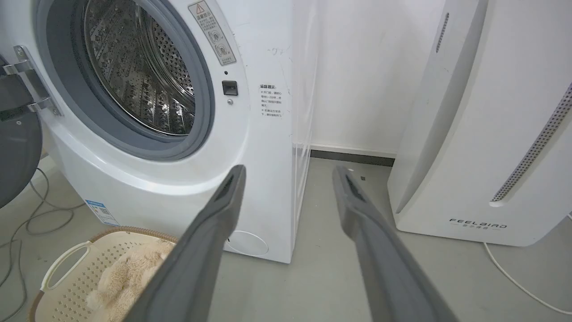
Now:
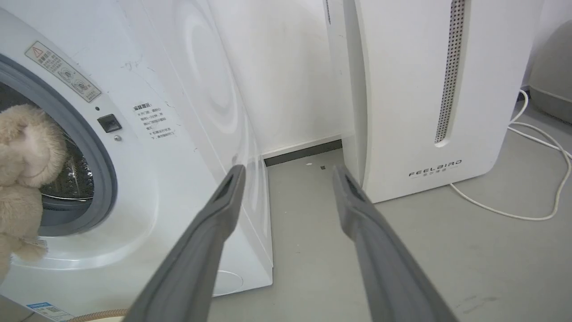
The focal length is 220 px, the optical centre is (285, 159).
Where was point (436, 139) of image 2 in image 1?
[492, 198]
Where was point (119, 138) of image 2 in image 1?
[231, 102]
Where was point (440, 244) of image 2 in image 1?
[454, 293]
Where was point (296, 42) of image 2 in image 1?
[389, 53]
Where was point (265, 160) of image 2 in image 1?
[311, 151]
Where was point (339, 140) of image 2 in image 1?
[392, 159]
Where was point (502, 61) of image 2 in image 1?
out of view
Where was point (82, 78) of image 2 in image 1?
[226, 44]
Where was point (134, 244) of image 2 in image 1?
[198, 187]
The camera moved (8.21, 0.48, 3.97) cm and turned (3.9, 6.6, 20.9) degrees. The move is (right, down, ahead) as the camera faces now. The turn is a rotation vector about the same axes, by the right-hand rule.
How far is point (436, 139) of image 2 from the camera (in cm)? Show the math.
In image 1: (492, 198)
Lens distortion: too large to triangulate
Depth by eye ≈ 53.1 cm
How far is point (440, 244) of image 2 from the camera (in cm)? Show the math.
In image 1: (454, 293)
Lens distortion: too large to triangulate
Depth by eye ≈ 51.6 cm
